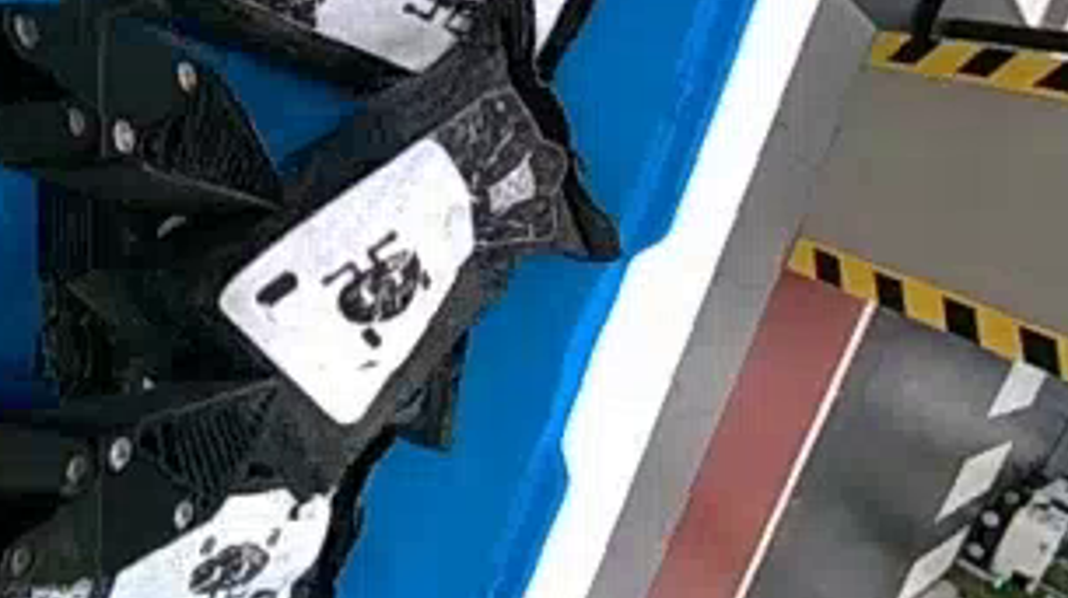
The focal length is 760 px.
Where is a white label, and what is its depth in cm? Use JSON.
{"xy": [334, 299], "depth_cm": 19.6}
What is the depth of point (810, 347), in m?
2.72
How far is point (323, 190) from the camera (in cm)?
18.6
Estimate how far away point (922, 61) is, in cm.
204.9
